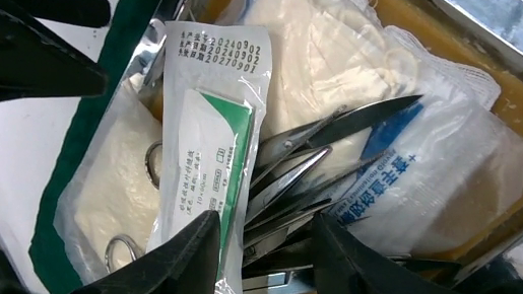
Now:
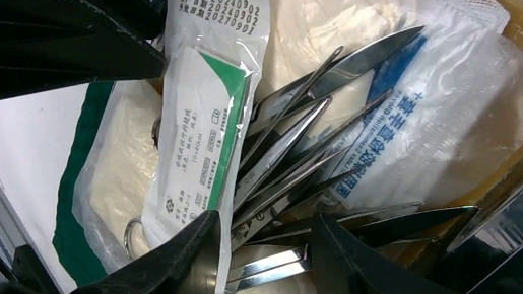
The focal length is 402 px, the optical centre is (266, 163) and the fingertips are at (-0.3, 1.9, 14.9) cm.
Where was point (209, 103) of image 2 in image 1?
[213, 143]
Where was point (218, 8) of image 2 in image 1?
[218, 50]
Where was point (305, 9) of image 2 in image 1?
[310, 63]
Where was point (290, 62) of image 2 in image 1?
[292, 109]
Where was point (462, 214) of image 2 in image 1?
[445, 267]
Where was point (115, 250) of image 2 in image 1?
[96, 267]
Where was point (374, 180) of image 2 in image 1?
[362, 228]
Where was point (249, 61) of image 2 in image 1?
[252, 98]
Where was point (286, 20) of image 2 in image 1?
[291, 70]
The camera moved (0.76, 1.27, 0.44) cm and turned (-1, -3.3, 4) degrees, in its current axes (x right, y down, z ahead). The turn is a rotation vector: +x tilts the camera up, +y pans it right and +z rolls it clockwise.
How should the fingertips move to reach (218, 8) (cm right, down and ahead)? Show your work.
Same point in image 1: (218, 50)
Lens distortion: small
Corrected for the turn = (218, 50) rotated by (1, 3.3, -4) degrees = (233, 46)
Shift in y = 46 - 8 = 38 px
Pixels from centre = 46 - 163 = -117 px
Depth = (focal length * move down - pixels from centre * move ahead) / shift = (402 * 1.27 - (-117) * 0.44) / 38 = (510.54 - (-51.48)) / 38 = 562.02 / 38 = 14.8 cm
Right of the camera = (x - centre x) * depth / focal length = (218 - 266) * 14.8 / 402 = -1.8 cm
Down from the camera = (y - centre y) * depth / focal length = (8 - 163) * 14.8 / 402 = -5.7 cm
From the fingertips = (right, down, depth) - fingertips = (-1.8, -5.7, 14.8) - (-0.3, 1.9, 14.9) = (-1.5, -7.6, -0.1) cm
Would closing now pinch that exact spot? no
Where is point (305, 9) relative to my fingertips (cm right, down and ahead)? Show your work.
Same point in image 1: (310, 63)
Lens distortion: small
Corrected for the turn = (310, 63) rotated by (1, 3.3, -4) degrees = (326, 51)
Shift in y = 51 - 9 = 42 px
Pixels from centre = 51 - 163 = -112 px
Depth = (focal length * move down - pixels from centre * move ahead) / shift = (402 * 1.27 - (-112) * 0.44) / 42 = (510.54 - (-49.28)) / 42 = 559.82 / 42 = 13.3 cm
Right of the camera = (x - centre x) * depth / focal length = (305 - 266) * 13.3 / 402 = 1.3 cm
Down from the camera = (y - centre y) * depth / focal length = (9 - 163) * 13.3 / 402 = -5.1 cm
From the fingertips = (right, down, depth) - fingertips = (1.3, -5.1, 13.3) - (-0.3, 1.9, 14.9) = (1.6, -7.0, -1.6) cm
Would closing now pinch that exact spot? no
